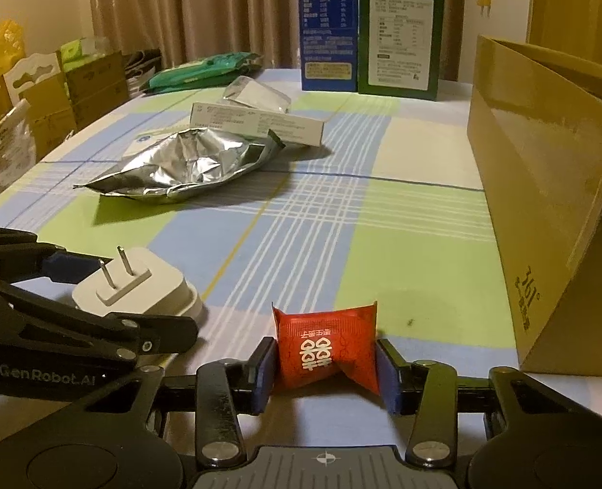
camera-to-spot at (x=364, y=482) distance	1.9 inches.
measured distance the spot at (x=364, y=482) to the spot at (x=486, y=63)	13.6 inches.
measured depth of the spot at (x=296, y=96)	20.7 inches.
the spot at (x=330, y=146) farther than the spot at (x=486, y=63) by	3.8 inches.
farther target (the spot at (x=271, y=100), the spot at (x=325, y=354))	The spot at (x=271, y=100).
